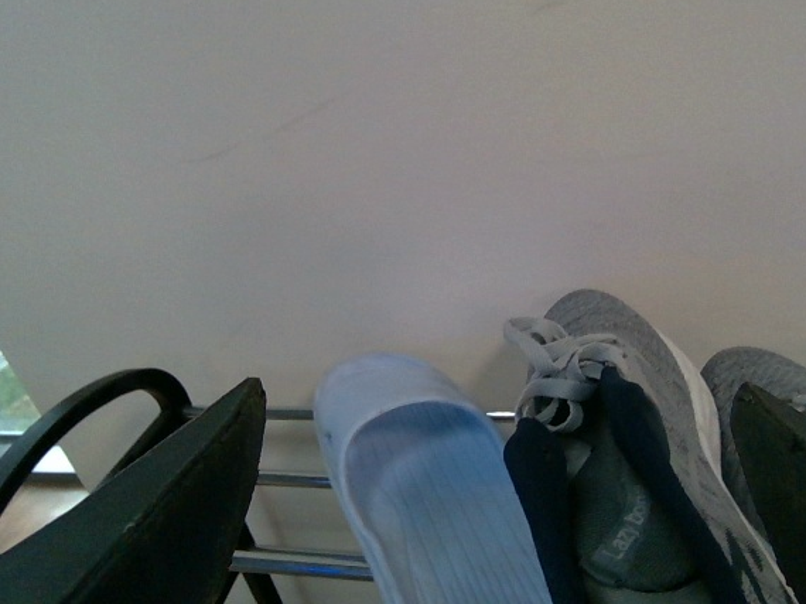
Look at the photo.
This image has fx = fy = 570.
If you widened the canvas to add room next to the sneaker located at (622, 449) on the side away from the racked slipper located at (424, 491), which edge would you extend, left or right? Right.
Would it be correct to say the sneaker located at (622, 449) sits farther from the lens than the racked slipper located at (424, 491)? No.
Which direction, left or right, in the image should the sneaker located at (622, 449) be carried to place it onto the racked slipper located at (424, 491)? Left.
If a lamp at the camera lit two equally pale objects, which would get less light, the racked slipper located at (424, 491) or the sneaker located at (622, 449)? The racked slipper.
